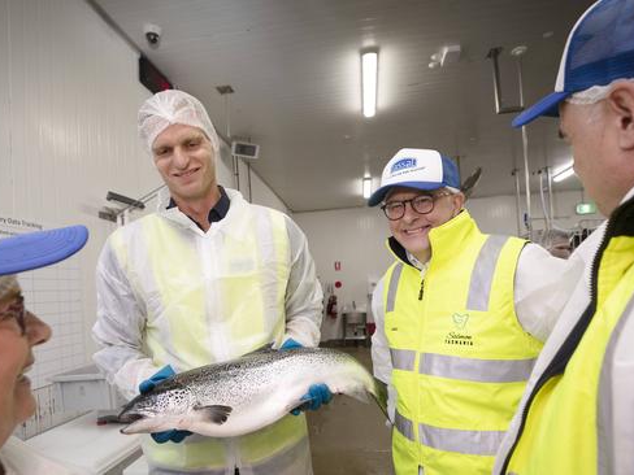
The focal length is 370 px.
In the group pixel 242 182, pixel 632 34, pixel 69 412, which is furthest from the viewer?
pixel 242 182

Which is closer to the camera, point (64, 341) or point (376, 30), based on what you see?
point (64, 341)

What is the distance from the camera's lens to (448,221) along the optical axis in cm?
168

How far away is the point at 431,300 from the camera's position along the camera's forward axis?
159 centimetres

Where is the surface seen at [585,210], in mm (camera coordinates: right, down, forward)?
(6523, -650, 9335)

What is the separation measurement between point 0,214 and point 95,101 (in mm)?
1354

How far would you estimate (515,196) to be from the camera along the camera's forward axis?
1178 centimetres

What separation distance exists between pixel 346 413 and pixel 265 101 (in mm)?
4713

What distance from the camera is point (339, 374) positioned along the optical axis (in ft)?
5.04

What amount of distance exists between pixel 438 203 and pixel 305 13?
254 cm

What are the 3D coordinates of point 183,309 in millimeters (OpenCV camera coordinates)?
(-521, 281, 1410)

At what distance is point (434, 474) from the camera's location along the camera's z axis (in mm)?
1410

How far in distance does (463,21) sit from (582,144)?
3.57m

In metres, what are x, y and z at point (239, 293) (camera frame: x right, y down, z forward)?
(-0.31, 0.23, 1.46)

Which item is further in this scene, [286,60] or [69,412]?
[286,60]

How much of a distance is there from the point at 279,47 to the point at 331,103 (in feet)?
4.93

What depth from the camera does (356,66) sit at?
4379 mm

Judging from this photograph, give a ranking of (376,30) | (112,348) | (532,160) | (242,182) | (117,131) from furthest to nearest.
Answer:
(532,160), (242,182), (376,30), (117,131), (112,348)

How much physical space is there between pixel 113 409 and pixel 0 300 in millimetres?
1847

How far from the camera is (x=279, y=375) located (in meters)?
1.36

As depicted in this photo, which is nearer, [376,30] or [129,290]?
[129,290]

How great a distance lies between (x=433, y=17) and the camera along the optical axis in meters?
3.60

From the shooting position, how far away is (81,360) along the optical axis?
2.41 meters
